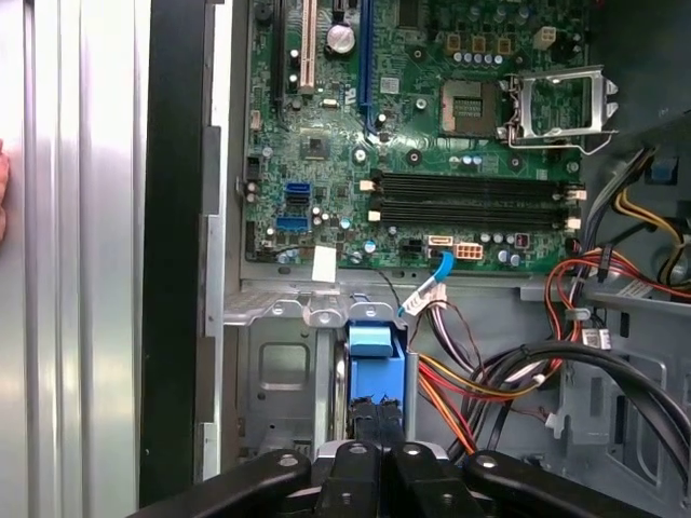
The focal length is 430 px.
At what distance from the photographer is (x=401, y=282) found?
31.7 centimetres

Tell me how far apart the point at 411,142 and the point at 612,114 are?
0.458 ft

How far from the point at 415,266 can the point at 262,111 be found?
15.7 cm

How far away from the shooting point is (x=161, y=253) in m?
0.15

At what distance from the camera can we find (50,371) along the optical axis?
320 mm

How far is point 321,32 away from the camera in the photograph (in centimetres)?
30.4

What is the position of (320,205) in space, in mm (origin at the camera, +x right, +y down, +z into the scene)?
(-18, -42, 309)

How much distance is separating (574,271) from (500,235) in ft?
0.21

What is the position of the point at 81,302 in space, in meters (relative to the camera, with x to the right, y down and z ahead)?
(-0.201, 0.029, 0.322)

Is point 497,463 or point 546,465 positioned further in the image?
point 546,465

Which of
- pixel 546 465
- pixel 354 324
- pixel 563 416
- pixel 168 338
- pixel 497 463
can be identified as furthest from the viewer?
pixel 546 465

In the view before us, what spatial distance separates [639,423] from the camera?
1.030ft

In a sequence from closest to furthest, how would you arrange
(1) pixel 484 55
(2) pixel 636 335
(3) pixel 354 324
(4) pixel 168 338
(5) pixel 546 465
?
1. (4) pixel 168 338
2. (3) pixel 354 324
3. (2) pixel 636 335
4. (1) pixel 484 55
5. (5) pixel 546 465

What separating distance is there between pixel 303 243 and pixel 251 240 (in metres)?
0.04

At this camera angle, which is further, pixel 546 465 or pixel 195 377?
pixel 546 465

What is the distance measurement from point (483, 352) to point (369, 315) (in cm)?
19.3

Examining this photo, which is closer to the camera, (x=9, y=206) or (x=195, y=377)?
(x=195, y=377)

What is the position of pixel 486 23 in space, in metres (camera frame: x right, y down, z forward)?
(0.104, -0.177, 0.311)

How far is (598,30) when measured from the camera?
31.4 cm

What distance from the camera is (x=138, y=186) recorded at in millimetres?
322

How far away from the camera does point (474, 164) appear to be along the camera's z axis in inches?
12.36

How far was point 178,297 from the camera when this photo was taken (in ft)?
0.49

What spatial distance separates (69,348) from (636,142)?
0.44 m
